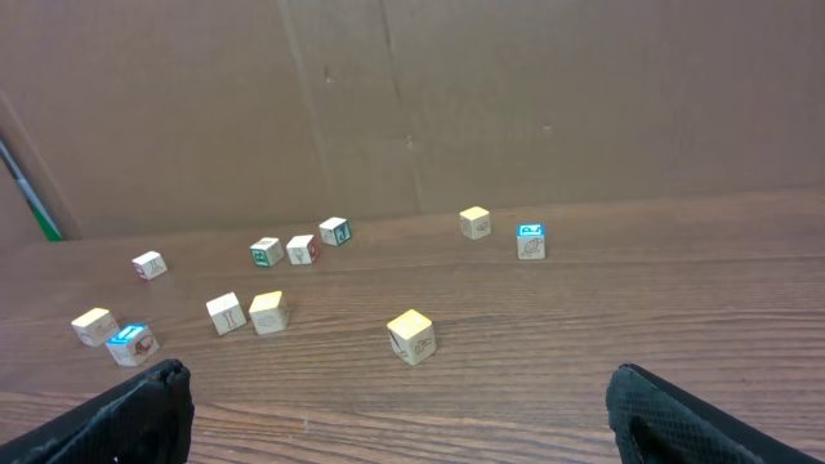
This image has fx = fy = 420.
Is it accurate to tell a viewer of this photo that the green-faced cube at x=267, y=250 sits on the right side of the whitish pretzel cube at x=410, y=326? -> no
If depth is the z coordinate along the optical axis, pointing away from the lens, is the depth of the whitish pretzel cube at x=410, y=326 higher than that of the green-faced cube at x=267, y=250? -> no
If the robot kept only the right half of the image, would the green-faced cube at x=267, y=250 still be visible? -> no
